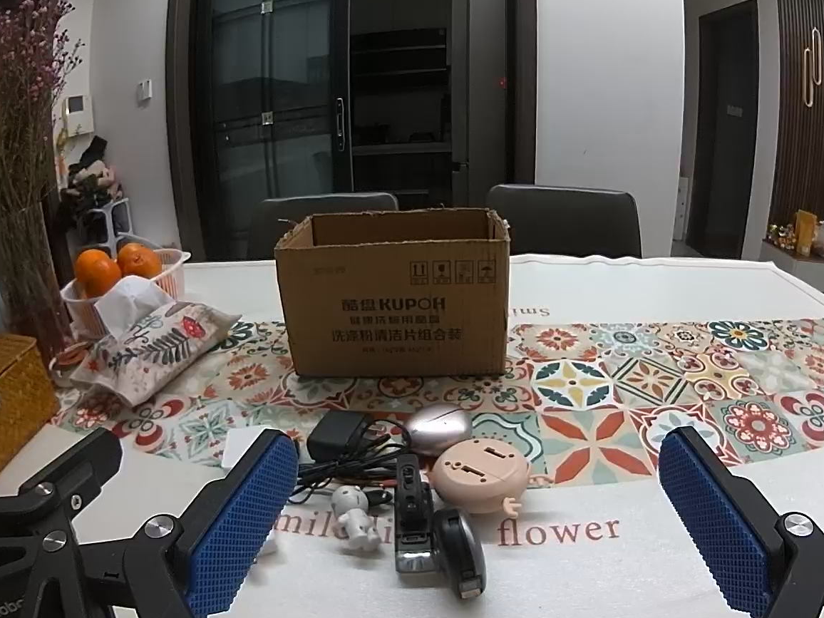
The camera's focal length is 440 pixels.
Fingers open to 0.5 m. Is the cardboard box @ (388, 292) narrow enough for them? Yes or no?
Yes.
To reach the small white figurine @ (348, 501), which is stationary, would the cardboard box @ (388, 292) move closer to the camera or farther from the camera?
closer
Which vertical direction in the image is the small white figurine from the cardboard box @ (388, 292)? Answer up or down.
down
